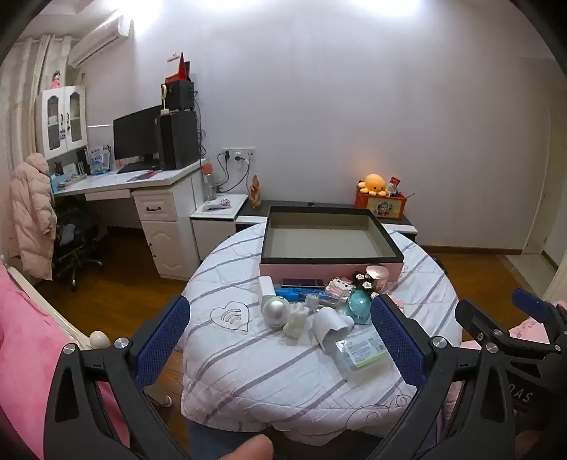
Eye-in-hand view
Is the spot at (286, 270) less than 23 inches away from where the picture was taken? Answer yes or no.

Yes.

Locate the green label with one point.

(364, 352)

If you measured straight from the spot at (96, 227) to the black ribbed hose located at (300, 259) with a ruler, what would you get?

I can't answer that: there isn't a black ribbed hose in the photo.

The spot at (419, 79) closer than 100 inches to the lens? Answer yes or no.

Yes.

